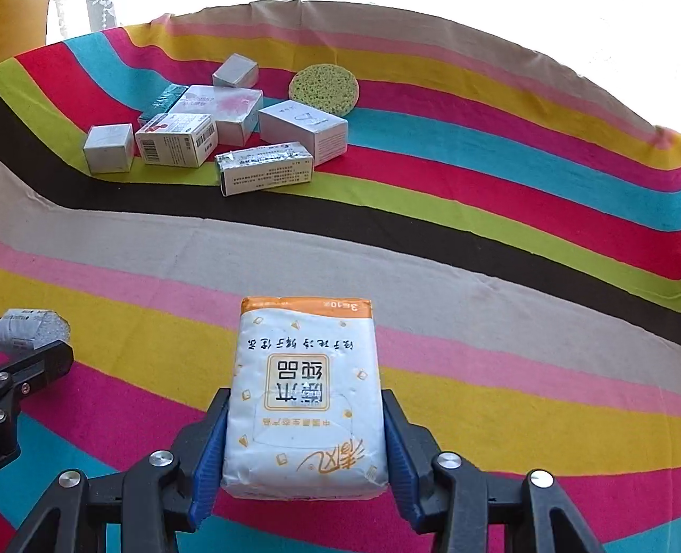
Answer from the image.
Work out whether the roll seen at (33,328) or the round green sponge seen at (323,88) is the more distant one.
The round green sponge.
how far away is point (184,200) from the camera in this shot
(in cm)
Approximately 23.3 centimeters.
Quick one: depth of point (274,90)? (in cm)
Approximately 33.5 centimeters.
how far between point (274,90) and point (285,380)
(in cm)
Approximately 35.2 centimeters.
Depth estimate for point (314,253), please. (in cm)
Approximately 20.4 centimeters.
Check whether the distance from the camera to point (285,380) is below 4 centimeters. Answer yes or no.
No.
